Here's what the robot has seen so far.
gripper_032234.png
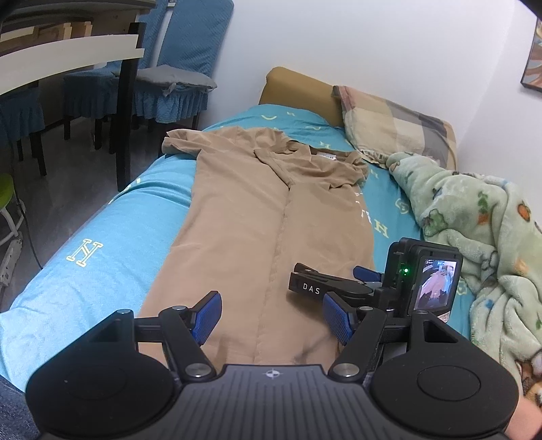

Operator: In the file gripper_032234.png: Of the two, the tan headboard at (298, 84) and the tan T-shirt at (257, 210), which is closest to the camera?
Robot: Comparing the tan headboard at (298, 84) with the tan T-shirt at (257, 210), the nearer to the camera is the tan T-shirt.
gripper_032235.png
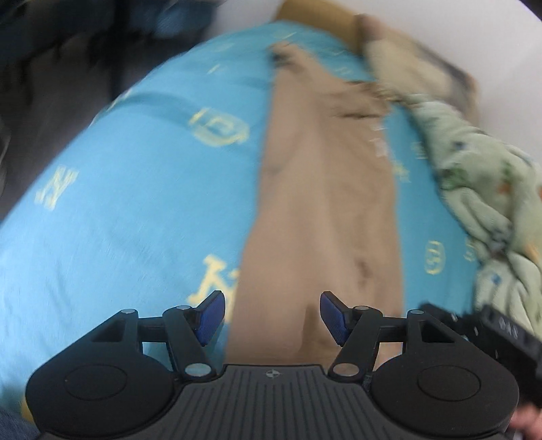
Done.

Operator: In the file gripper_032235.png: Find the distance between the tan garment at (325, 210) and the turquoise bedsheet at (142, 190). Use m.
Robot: A straight line from the tan garment at (325, 210) to the turquoise bedsheet at (142, 190) would be 0.205 m long.
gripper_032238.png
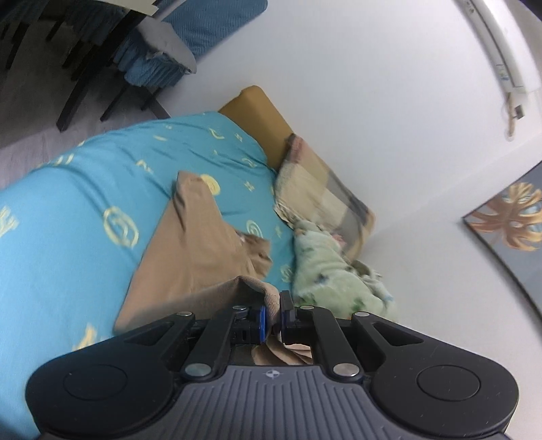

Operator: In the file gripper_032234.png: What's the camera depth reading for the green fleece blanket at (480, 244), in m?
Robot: The green fleece blanket at (480, 244) appears at a camera distance of 0.461 m.
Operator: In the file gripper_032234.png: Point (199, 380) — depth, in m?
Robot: The distance between the lens and point (199, 380) is 0.056 m.
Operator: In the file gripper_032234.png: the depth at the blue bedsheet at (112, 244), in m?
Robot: Relative to the camera, the blue bedsheet at (112, 244) sits at a depth of 0.272 m.
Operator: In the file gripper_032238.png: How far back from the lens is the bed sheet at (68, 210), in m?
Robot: The bed sheet at (68, 210) sits 0.281 m from the camera.
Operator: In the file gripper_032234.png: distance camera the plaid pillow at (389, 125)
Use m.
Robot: Seen from the camera, the plaid pillow at (389, 125) lies at a depth of 0.927 m.
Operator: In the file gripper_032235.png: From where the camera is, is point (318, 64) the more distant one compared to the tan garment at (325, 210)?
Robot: Yes.
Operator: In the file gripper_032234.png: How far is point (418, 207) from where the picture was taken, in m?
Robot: Seen from the camera, point (418, 207) lies at a depth of 0.622 m.
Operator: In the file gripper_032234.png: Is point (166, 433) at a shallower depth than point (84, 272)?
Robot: Yes.
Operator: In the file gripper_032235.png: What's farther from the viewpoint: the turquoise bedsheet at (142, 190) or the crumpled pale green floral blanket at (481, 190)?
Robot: Ranking the turquoise bedsheet at (142, 190) and the crumpled pale green floral blanket at (481, 190) by depth, the farther comes out as the crumpled pale green floral blanket.
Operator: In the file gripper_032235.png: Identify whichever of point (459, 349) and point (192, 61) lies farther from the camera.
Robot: In terms of distance to the camera, between point (459, 349) and point (192, 61) the larger belongs to point (192, 61).
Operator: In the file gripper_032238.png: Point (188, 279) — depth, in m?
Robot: Point (188, 279) is at a depth of 0.429 m.
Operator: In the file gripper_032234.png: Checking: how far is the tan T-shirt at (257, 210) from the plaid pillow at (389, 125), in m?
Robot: Going straight from the tan T-shirt at (257, 210) to the plaid pillow at (389, 125) covers 0.859 m.
